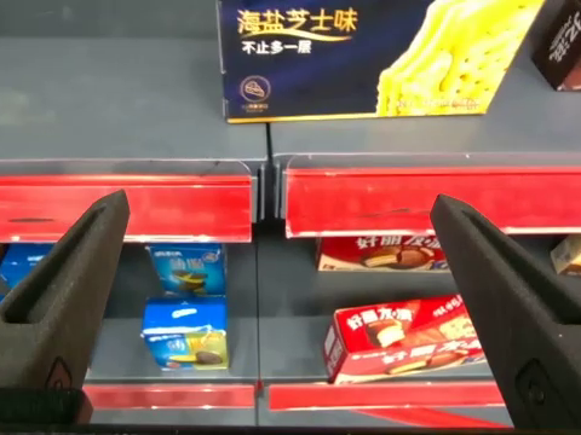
- I want to know how far point (505, 289) is from the camera. No need to be exact. Don't use digits.
- Nine centimetres.
- I want to know how far the biscuit box @ (378, 54) is from the camera. No need to be exact. Don't use digits.
- Twenty-one centimetres.
- I want to know how far point (441, 71) is from the camera. No need to be exact. Don't use digits.
- Twenty-two centimetres.
- I want to know how far point (568, 40) is from the camera. No need to be exact. Don't use digits.
- Twenty-six centimetres.
